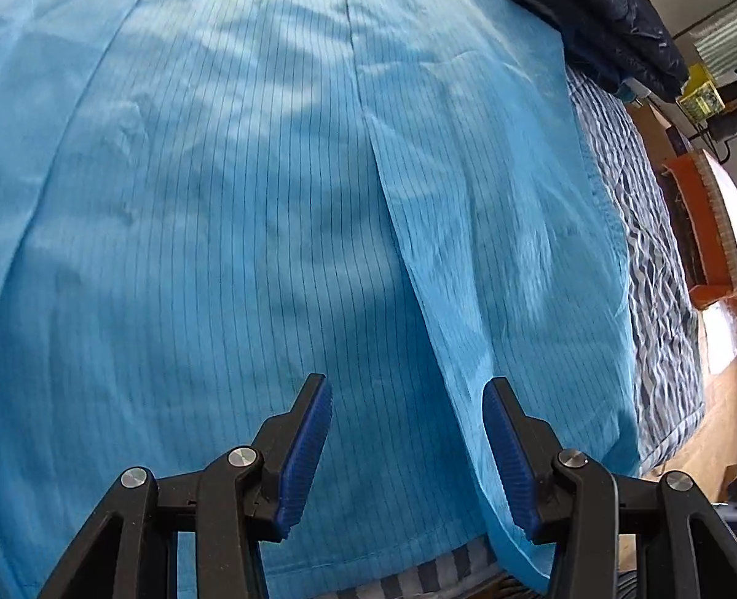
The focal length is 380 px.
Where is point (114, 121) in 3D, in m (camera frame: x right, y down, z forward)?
(-0.126, -0.084, 0.139)

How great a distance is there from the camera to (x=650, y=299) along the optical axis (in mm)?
316

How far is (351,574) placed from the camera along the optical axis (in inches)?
5.46

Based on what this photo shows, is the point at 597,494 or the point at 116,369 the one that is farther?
the point at 116,369

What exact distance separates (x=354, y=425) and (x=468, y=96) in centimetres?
24.0

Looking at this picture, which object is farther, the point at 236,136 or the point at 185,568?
the point at 236,136

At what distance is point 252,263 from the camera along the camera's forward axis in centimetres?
15.9

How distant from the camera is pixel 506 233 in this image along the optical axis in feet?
0.755

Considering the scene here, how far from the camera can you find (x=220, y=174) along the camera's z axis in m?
0.159

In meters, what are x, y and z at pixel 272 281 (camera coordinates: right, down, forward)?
(-0.042, -0.008, 0.161)

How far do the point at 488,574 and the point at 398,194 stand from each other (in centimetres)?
22.3

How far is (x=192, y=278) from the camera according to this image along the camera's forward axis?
0.146 m

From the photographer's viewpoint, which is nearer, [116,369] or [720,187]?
[116,369]

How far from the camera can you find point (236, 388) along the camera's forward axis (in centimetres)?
14.4

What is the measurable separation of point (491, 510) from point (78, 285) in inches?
8.28

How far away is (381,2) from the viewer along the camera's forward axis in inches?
9.50

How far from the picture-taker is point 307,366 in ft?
0.520

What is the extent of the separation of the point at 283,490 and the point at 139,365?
0.094 m

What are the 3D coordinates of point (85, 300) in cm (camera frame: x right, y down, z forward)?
(-11.6, 0.1, 12.3)

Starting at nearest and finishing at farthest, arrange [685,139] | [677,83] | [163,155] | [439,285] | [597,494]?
1. [597,494]
2. [163,155]
3. [439,285]
4. [677,83]
5. [685,139]

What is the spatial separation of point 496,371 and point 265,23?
0.835 feet

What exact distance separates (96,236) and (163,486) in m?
0.112

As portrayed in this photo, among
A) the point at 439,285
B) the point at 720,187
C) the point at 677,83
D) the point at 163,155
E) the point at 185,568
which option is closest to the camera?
the point at 185,568
